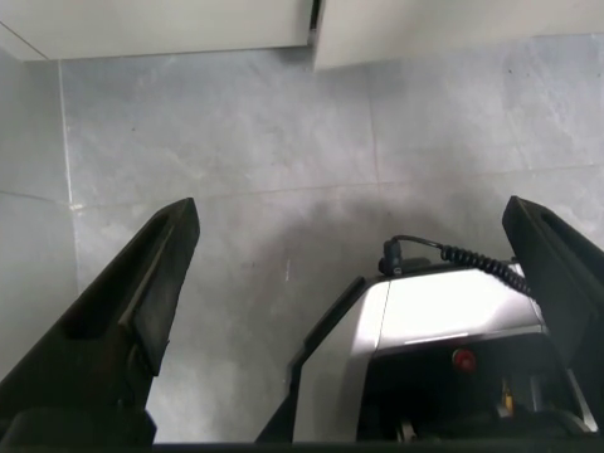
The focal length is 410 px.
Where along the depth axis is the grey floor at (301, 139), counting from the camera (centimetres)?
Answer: 79.3 cm.
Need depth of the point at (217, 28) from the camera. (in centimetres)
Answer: 60.5 cm.
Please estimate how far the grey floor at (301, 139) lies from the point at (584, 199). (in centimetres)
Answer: 60.0 cm.
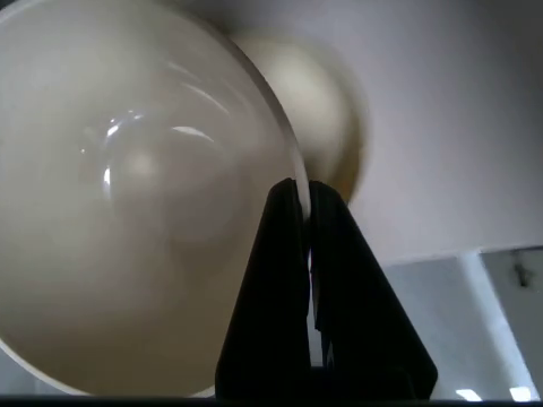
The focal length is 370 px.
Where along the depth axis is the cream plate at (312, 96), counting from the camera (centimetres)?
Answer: 24.1 cm.
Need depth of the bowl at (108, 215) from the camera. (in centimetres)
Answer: 20.1 cm.
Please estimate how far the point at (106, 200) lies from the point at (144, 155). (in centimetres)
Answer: 3.2 cm.
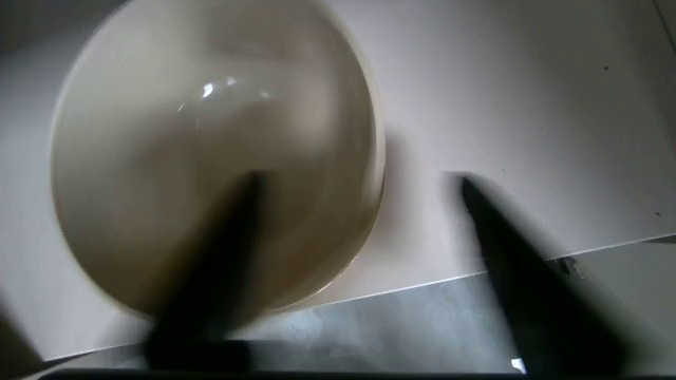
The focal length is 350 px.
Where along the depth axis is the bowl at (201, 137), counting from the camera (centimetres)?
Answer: 18.7 cm.
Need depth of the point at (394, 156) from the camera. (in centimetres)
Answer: 21.4 cm.
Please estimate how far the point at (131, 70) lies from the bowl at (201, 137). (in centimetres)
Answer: 4.4 cm.
